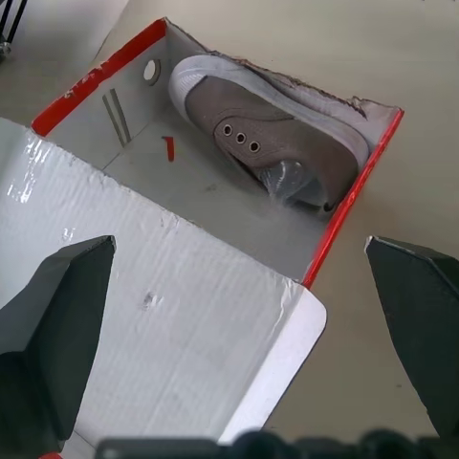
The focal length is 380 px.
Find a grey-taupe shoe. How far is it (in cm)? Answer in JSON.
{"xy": [307, 157], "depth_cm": 24.6}
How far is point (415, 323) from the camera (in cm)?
8.2
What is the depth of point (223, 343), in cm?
18.2
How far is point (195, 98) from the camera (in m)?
0.276
